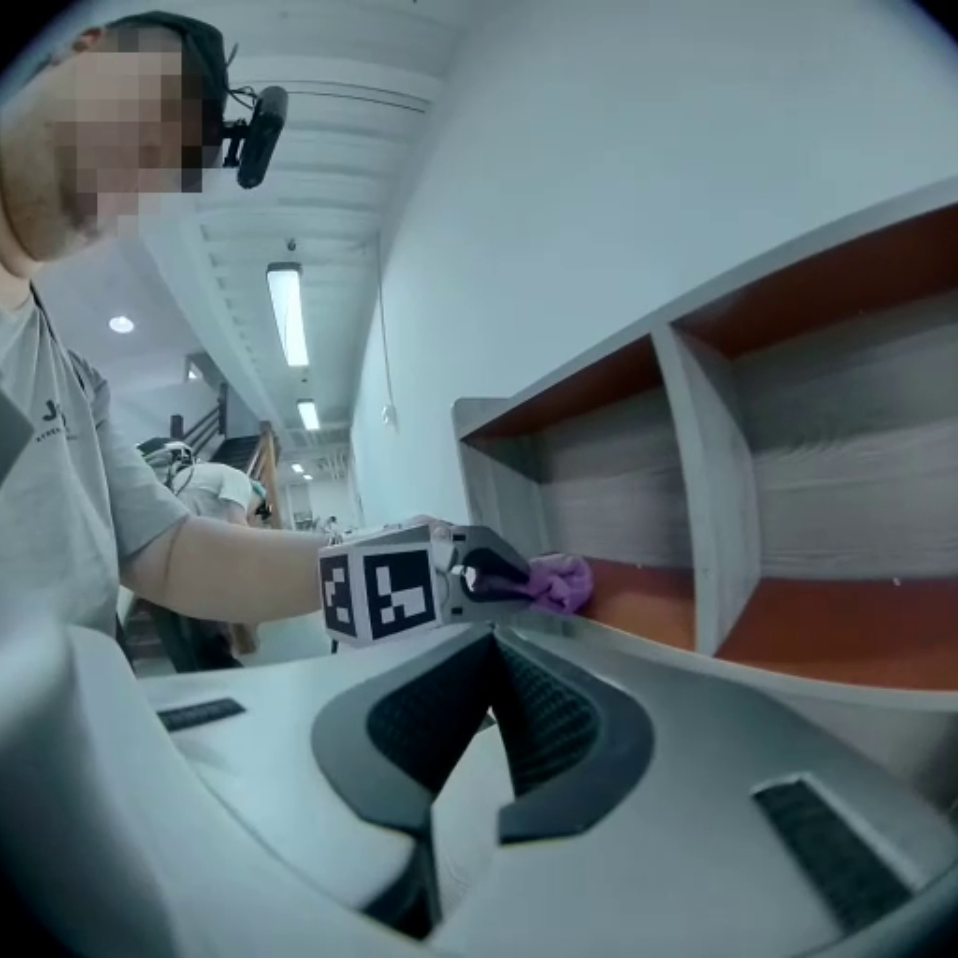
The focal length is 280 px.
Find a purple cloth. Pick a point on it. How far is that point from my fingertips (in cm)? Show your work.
Where the fingertips would meet: at (483, 610), depth ≈ 10.7 cm
Purple cloth: at (560, 584), depth ≈ 27.5 cm
Forward = object depth - fingertip depth = 27.5 - 10.7 = 16.8 cm
Right of the fingertips ≈ 6.8 cm
Down from the fingertips ≈ 5.6 cm
Distance = √(forward² + right² + down²) = √(16.8² + 6.8² + 5.6²) = 19.0 cm
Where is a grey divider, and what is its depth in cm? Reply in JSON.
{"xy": [713, 449], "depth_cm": 14.8}
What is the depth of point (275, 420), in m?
3.414
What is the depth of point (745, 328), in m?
0.143
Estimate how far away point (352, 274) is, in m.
1.648
